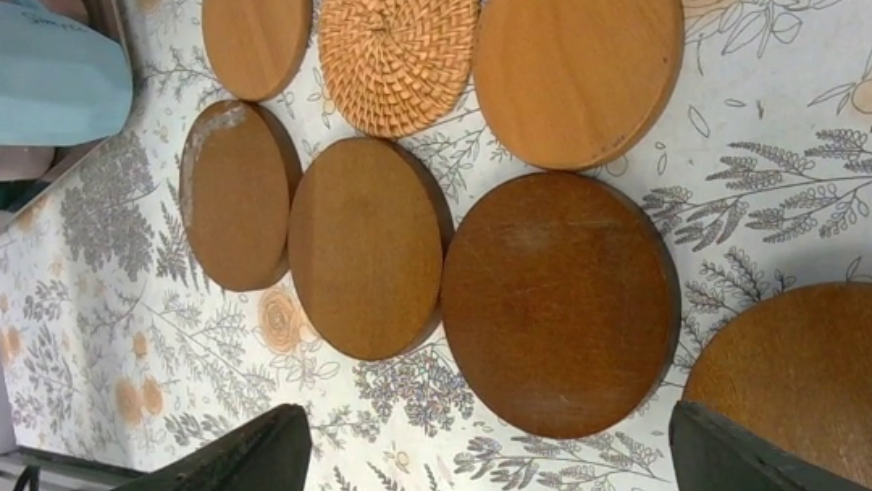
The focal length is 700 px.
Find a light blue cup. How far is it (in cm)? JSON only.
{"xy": [4, 78], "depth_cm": 37.6}
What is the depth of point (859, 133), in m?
0.22
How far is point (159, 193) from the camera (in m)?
0.47
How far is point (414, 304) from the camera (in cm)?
33.0
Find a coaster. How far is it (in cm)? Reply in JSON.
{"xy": [559, 273], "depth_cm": 27.9}
